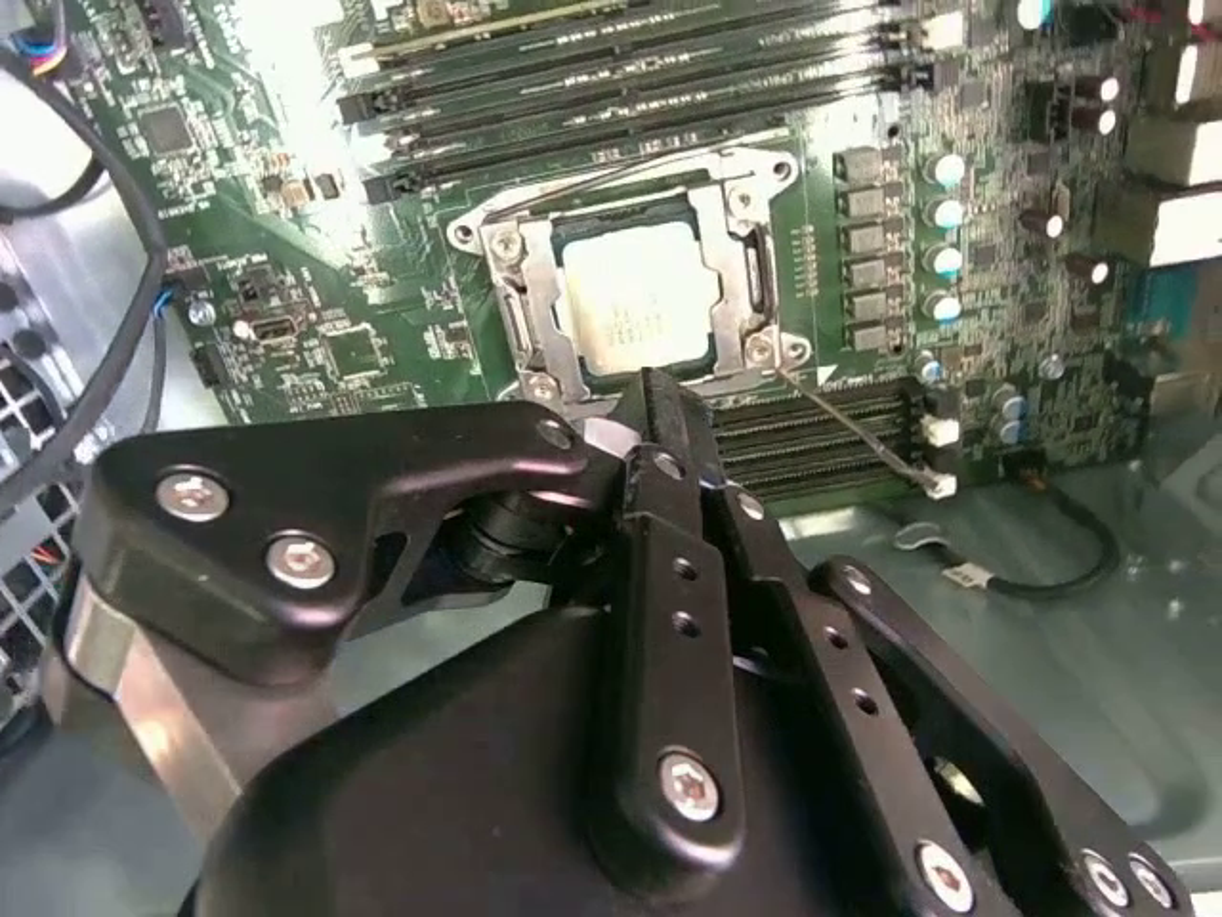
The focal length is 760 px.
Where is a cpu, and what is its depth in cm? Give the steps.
Location: (638, 304)
Edges: (567, 309), (718, 286)
Apparent size = sqrt((718 - 567)^2 + (309 - 286)^2) = 153 px
Real size: about 4.6 cm
Distance = focal length * real size / apparent size = 760 * 4.6 / 153 = 22.8 cm
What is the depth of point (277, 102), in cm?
21.0
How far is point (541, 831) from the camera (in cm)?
6.1
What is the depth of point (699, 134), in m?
0.213
